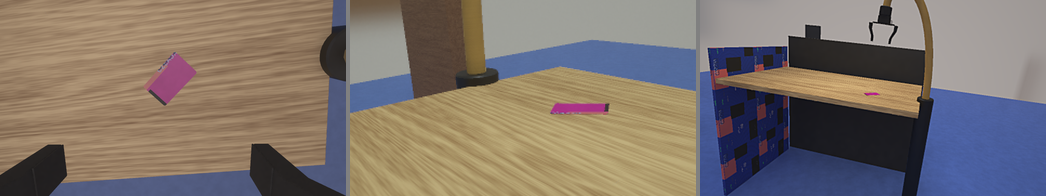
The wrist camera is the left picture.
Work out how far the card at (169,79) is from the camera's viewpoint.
15.2 in.

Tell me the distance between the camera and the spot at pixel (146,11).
14.2 in.

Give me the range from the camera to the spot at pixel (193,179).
52.7 in.

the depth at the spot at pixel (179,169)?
17.0 in.

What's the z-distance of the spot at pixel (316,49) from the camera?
14.1 in.

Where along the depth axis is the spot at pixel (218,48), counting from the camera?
14.5 in.

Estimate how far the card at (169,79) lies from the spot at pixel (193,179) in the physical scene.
43.4 in.

